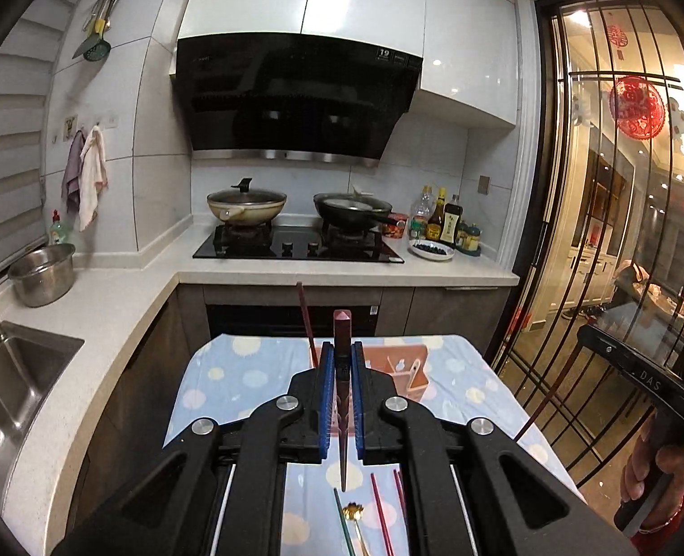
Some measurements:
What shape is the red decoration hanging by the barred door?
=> Round
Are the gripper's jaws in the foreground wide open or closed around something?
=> Closed around a stick-like utensil
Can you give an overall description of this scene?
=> This is a kitchen with pale countertops running along the walls, a cooktop holding two pans, and a sink at the left. In the foreground, a black gripper holds a stick-like utensil over a table with a polka-dot cover, where more sticks and a pink container sit. At the right, a hand holds another black device beside a barred door that leads to a lit room.
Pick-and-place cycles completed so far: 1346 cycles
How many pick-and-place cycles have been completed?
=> 1346 cycles
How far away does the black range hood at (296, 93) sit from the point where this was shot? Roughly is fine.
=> 82 cm
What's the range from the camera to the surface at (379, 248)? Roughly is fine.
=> 110 cm
